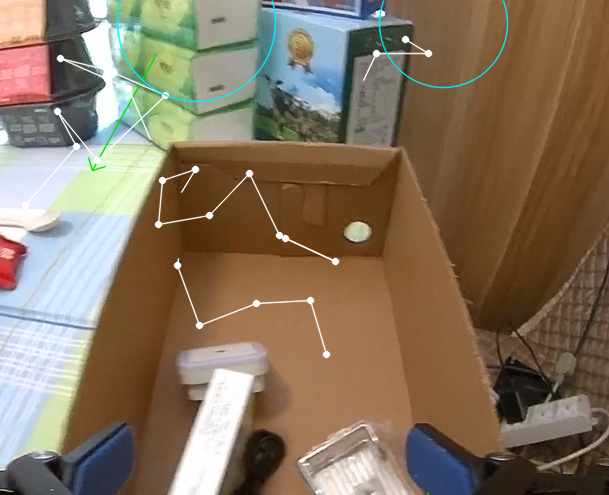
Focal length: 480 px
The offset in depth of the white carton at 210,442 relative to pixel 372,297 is -8 in.
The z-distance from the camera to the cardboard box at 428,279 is 14 in.
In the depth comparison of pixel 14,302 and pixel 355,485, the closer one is pixel 355,485.
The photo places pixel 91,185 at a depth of 24 in.
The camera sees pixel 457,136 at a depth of 30 in.
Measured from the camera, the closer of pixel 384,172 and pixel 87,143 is pixel 384,172.
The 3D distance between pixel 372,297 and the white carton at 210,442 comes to 10 in.
